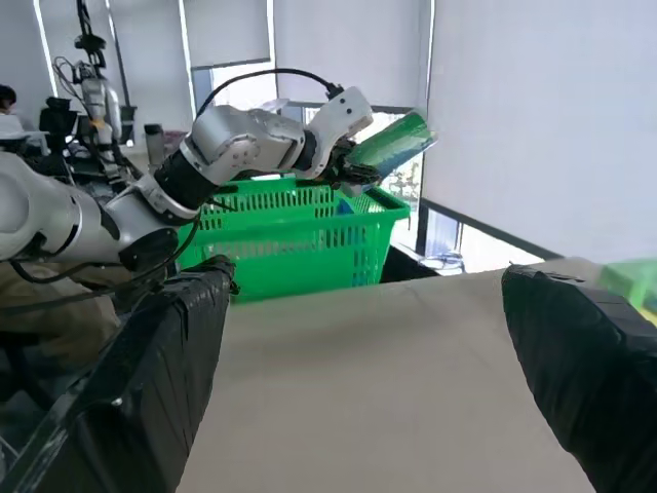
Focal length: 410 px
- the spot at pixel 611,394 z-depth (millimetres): 64
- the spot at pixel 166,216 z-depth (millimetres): 409
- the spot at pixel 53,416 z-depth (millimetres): 56
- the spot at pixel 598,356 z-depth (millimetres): 66
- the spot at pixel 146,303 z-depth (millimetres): 72
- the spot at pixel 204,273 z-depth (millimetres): 89
